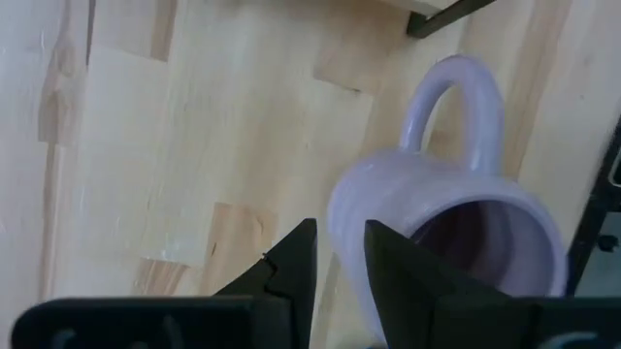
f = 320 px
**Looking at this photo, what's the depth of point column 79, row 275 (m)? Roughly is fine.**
0.21 metres

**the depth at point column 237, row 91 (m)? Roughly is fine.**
0.20 metres

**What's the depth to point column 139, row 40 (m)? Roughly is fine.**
0.19 metres

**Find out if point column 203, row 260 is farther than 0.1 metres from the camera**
yes

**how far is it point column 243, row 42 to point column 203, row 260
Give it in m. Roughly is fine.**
0.15 metres

